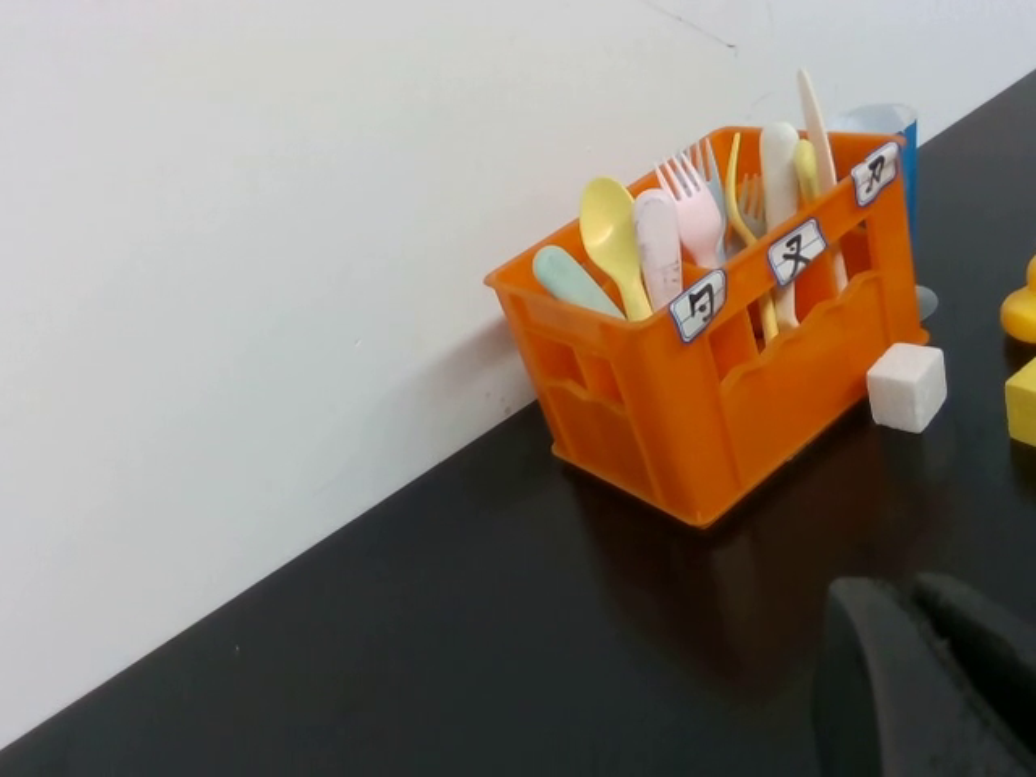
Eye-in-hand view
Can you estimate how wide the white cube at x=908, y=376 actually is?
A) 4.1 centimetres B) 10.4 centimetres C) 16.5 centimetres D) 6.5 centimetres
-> A
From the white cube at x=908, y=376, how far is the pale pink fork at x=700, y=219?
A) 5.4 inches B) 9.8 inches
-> A
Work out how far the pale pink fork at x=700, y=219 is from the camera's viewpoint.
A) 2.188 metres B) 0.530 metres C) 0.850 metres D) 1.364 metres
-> B
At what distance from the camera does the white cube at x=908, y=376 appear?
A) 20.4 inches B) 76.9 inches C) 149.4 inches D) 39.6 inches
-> A
